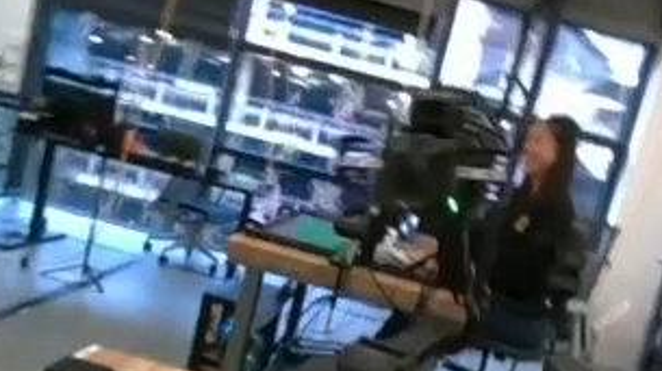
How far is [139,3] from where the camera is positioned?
186.04 inches

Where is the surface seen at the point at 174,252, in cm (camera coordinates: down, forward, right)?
(43.2, 448.8, -98.0)

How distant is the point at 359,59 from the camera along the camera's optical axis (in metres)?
4.666

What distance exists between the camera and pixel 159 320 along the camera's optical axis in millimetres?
3445

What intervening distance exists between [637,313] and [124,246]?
3347 millimetres

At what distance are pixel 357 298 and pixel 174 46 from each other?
3131 millimetres

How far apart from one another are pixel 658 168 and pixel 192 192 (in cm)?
301.3

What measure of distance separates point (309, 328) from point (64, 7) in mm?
2886

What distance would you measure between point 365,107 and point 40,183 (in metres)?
2.074

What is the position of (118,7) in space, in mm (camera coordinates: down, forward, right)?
(-1121, 4724, -1347)

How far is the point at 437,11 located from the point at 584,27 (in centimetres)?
98.5

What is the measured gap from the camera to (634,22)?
15.201ft

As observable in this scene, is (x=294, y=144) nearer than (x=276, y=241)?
No

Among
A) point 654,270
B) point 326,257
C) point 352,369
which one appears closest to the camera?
point 352,369

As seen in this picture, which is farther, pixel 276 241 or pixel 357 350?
pixel 276 241

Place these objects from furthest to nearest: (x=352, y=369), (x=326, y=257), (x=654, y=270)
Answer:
(x=654, y=270), (x=326, y=257), (x=352, y=369)

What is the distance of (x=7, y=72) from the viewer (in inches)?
183.65

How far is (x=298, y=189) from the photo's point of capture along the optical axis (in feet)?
15.123

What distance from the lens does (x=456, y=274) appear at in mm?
944

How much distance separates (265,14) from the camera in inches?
184.63

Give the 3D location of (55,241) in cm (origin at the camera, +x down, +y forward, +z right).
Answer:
(35.1, 435.4, -166.7)

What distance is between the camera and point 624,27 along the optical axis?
182.71 inches

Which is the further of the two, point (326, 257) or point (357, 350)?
point (326, 257)
